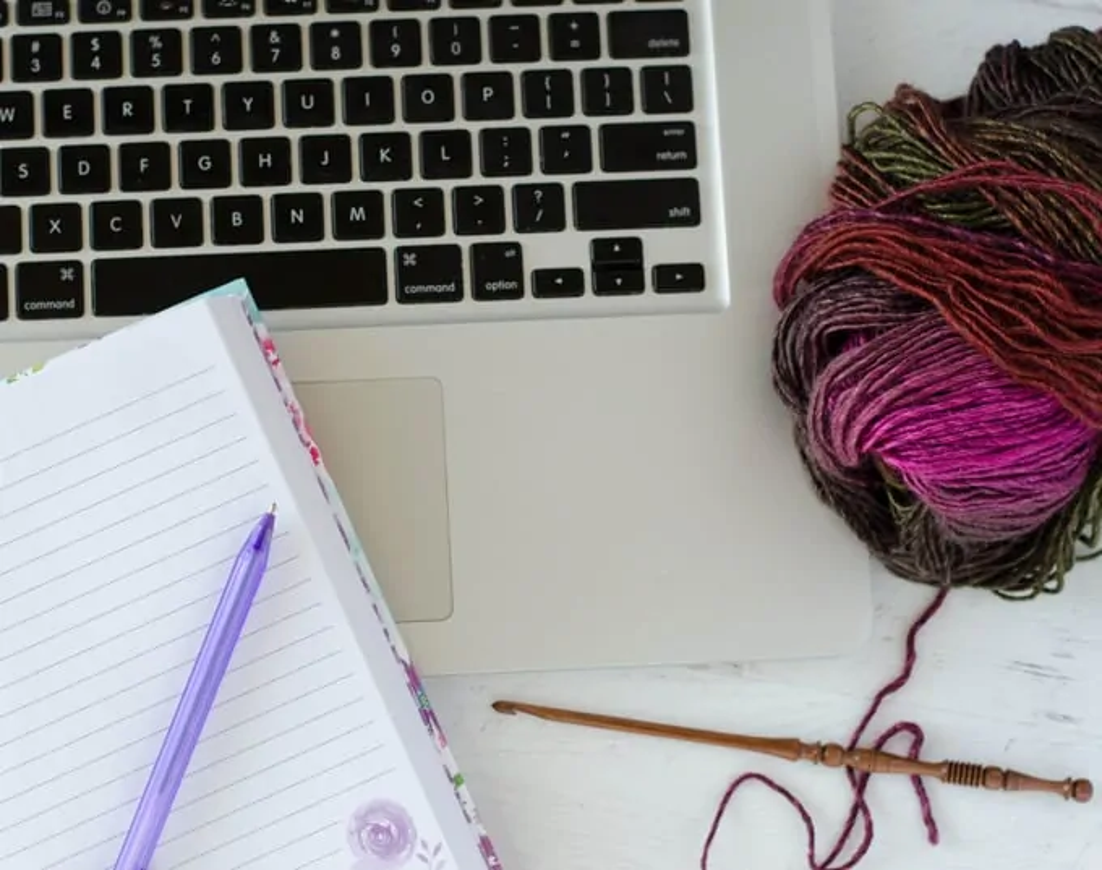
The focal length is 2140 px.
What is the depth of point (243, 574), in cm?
64.2
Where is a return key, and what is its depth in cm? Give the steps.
Pixel: (649, 146)
Edges: (602, 148), (696, 146)
Size in pixels = sqrt((696 - 602)^2 + (148 - 146)^2) = 94 px
Real size ≈ 3.0 cm
Distance = focal length * real size / size in pixels = 2140 * 3.0 / 94 = 68.3 cm
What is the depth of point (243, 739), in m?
0.652
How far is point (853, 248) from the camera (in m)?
0.652
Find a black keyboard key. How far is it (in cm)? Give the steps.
Pixel: (252, 268)
Edges: (93, 284), (384, 274)
Size in pixels = sqrt((384 - 93)^2 + (284 - 274)^2) = 291 px
Real size ≈ 9.3 cm
Distance = focal length * real size / size in pixels = 2140 * 9.3 / 291 = 68.4 cm
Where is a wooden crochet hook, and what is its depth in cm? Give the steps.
Pixel: (819, 755)
Edges: (493, 707), (1091, 794)
Size in pixels = sqrt((1091 - 493)^2 + (794 - 707)^2) = 604 px
Real size ≈ 19.1 cm
Distance = focal length * real size / size in pixels = 2140 * 19.1 / 604 = 67.7 cm
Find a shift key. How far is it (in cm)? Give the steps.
Pixel: (636, 204)
Edges: (574, 206), (699, 201)
Size in pixels = sqrt((699 - 574)^2 + (206 - 201)^2) = 125 px
Real size ≈ 4.0 cm
Distance = focal length * real size / size in pixels = 2140 * 4.0 / 125 = 68.5 cm
